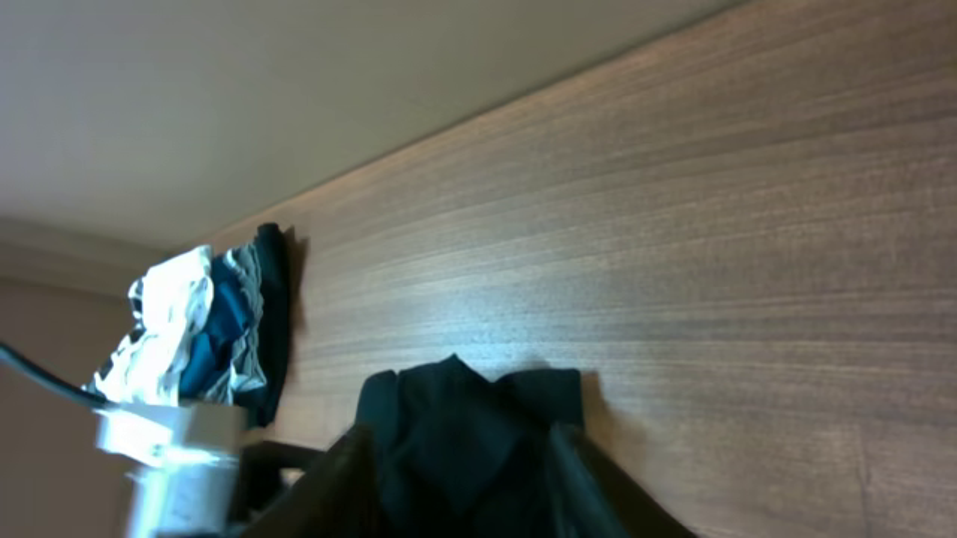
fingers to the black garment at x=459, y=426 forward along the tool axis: 187 mm.
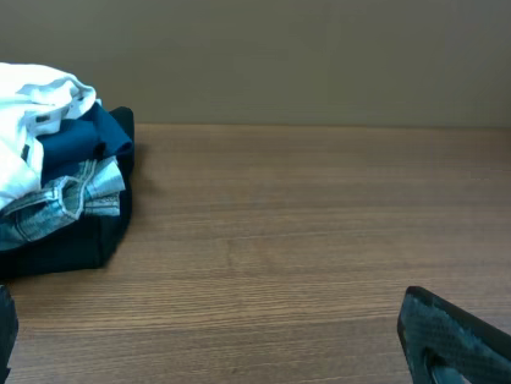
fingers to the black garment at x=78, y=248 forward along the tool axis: 197 mm.
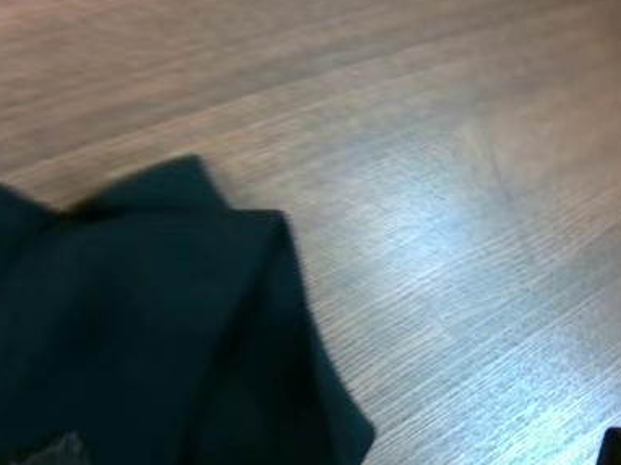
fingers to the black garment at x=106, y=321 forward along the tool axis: 100 mm.
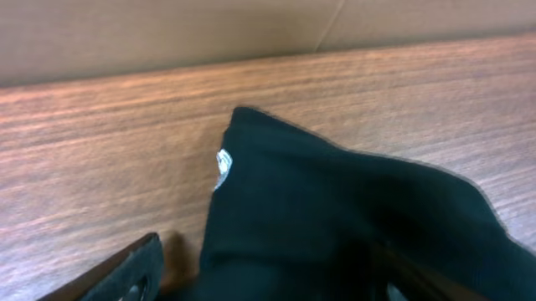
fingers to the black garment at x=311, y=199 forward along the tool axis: 24 mm.
